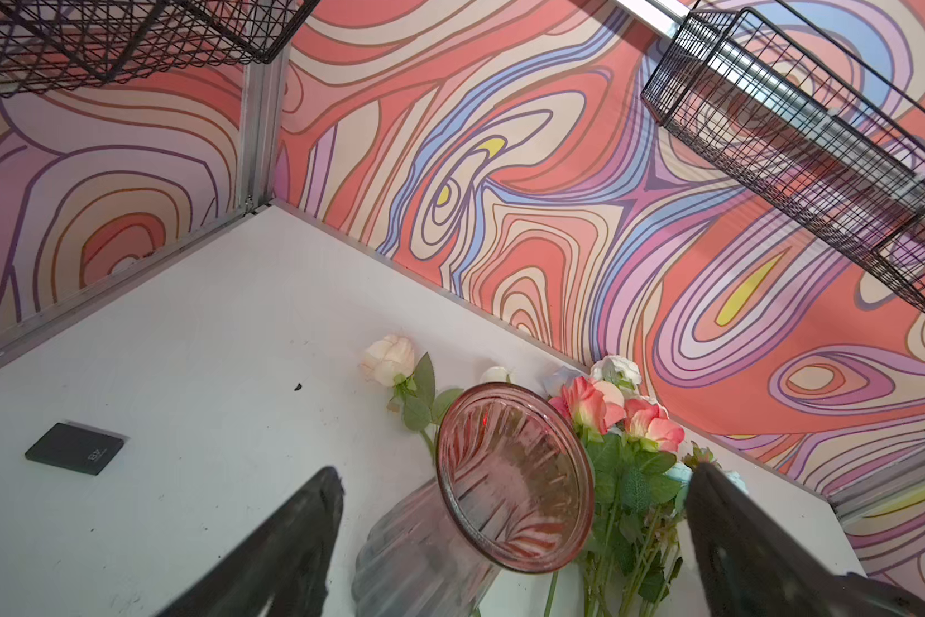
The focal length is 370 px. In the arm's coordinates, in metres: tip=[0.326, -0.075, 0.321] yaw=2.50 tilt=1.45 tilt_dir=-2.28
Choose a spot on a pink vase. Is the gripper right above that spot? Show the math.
Pink vase: at (539, 501)
Spot straight below the gripper: below the image
Offset right in the image: about 0.088 m
Offset up in the image: about 0.069 m
Image right, in the arm's axes = (cos(yaw), sin(yaw)) = (cos(2.50), sin(2.50)) = (-0.801, 0.598)
Image up, in the arm's axes = (-sin(yaw), cos(yaw)) = (-0.598, -0.801)
Move = offset right * image right + offset up * image up = 0.088 * (-0.801, 0.598) + 0.069 * (-0.598, -0.801) = (-0.112, -0.003) m
Goal = tip + move = (0.326, -0.075) + (-0.112, -0.003) = (0.214, -0.078) m
Distance to move = sqrt((-0.112)^2 + (-0.003)^2) = 0.112 m
Lined up (within 0.02 m)? 0.112 >= 0.02, so no
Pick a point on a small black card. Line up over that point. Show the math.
Small black card: at (74, 448)
Spot straight below the gripper: below the image
Offset right in the image: about -0.208 m
Offset up in the image: about 0.119 m
Image right, in the arm's axes = (cos(yaw), sin(yaw)) = (cos(2.50), sin(2.50)) = (-0.801, 0.598)
Image up, in the arm's axes = (-sin(yaw), cos(yaw)) = (-0.598, -0.801)
Move = offset right * image right + offset up * image up = -0.208 * (-0.801, 0.598) + 0.119 * (-0.598, -0.801) = (0.095, -0.220) m
Goal = tip + move = (0.326, -0.075) + (0.095, -0.220) = (0.421, -0.295) m
Distance to move = sqrt(0.095^2 + (-0.220)^2) = 0.240 m
Already lined up (within 0.02 m)? 0.240 >= 0.02, so no
